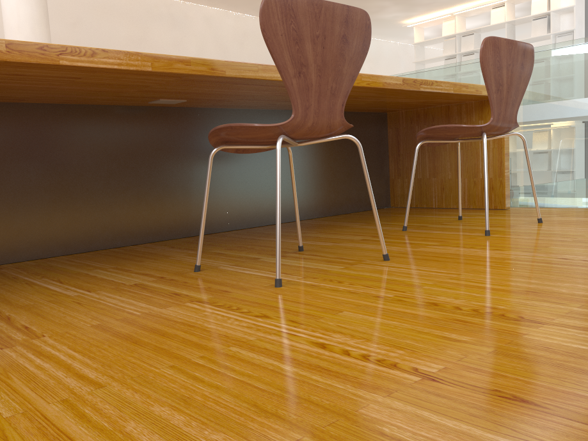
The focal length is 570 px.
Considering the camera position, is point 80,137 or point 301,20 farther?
point 80,137

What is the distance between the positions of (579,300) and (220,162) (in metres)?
1.77

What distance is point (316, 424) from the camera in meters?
0.63

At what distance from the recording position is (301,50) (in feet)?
4.56

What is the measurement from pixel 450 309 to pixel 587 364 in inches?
12.8

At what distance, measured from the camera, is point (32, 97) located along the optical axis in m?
1.89

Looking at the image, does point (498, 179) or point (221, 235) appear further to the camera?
point (498, 179)

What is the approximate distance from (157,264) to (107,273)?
17 centimetres

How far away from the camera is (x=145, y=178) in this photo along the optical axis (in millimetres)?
2322

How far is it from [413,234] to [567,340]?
1292 mm

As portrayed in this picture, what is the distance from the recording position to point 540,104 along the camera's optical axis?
9.19ft

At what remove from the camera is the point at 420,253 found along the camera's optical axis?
1.71 meters

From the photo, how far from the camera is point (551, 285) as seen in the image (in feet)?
3.99

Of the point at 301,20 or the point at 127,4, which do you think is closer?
the point at 301,20

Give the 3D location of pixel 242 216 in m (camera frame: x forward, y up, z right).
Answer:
(2.66, 0.02, -0.24)

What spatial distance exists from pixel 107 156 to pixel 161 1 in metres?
7.03

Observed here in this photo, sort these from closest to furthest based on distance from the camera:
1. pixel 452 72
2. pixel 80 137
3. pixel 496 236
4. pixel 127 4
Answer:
pixel 496 236 → pixel 80 137 → pixel 452 72 → pixel 127 4

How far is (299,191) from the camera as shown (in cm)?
290

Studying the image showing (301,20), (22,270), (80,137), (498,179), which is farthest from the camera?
(498,179)

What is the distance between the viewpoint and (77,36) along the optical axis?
25.1 feet

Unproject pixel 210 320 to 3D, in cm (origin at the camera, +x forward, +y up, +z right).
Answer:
(109, -19, -16)

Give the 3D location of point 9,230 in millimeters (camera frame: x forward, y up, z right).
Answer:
(1984, -36, -994)

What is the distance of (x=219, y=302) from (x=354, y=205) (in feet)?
6.66
